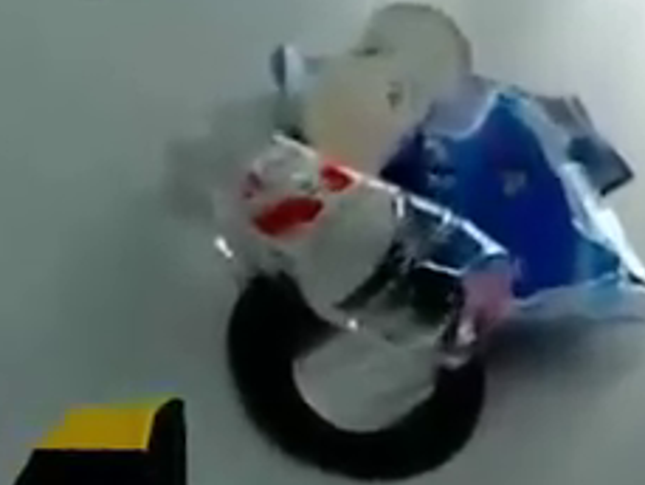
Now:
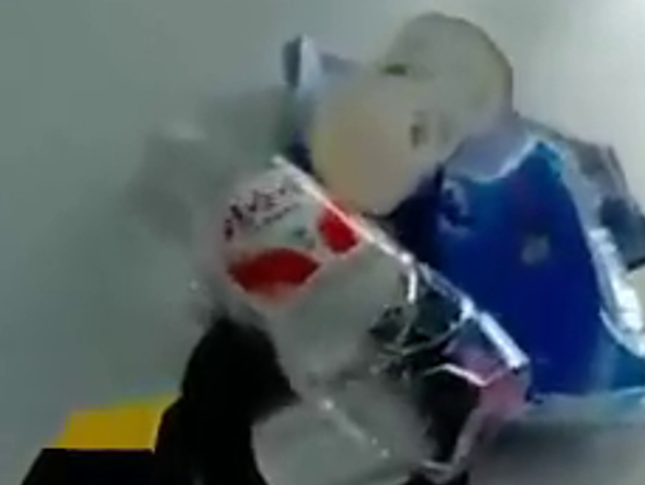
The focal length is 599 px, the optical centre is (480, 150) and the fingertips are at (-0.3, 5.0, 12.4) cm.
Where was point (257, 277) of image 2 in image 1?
[278, 223]
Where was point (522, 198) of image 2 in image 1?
[495, 145]
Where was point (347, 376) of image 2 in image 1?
[363, 294]
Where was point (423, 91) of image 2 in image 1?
[394, 64]
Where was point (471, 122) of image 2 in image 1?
[438, 84]
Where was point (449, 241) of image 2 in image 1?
[439, 190]
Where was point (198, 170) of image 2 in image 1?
[211, 159]
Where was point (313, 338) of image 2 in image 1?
[332, 271]
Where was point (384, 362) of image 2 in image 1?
[393, 282]
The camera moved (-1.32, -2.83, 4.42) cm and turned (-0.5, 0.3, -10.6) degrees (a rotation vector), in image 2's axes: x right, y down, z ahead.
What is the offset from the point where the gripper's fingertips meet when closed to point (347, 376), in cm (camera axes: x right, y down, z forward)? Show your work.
In image 1: (363, 294)
Lens distortion: too large to triangulate
Estimated depth: about 18.3 cm
Right of the camera: about -4.4 cm
Down from the camera: about 7.4 cm
Offset = (right, down, depth) - fingertips = (-4.4, 7.4, 18.3) - (-0.3, 5.0, 12.4) = (-4.1, 2.4, 5.9) cm
Between the fingers? no
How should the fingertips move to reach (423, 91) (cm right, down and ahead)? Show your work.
In image 1: (394, 64)
Lens distortion: small
Corrected for the turn = (394, 64) rotated by (0.5, -0.3, 10.6) degrees = (409, 44)
Parallax in y = 44 - 91 = -47 px
Pixels from centre = 44 - 150 = -106 px
Depth = (focal length * move down - pixels from centre * move ahead) / parallax = (599 * (-2.83) - (-106) * 4.42) / (-47) = (-1695.17 - (-468.52)) / (-47) = -1226.65 / (-47) = 26.1 cm
Right of the camera = (x - centre x) * depth / focal length = (423 - 480) * 26.1 / 599 = -2.5 cm
Down from the camera = (y - centre y) * depth / focal length = (91 - 150) * 26.1 / 599 = -2.6 cm
Offset = (right, down, depth) - fingertips = (-2.5, -2.6, 26.1) - (-0.3, 5.0, 12.4) = (-2.2, -7.6, 13.7) cm
Between the fingers? no
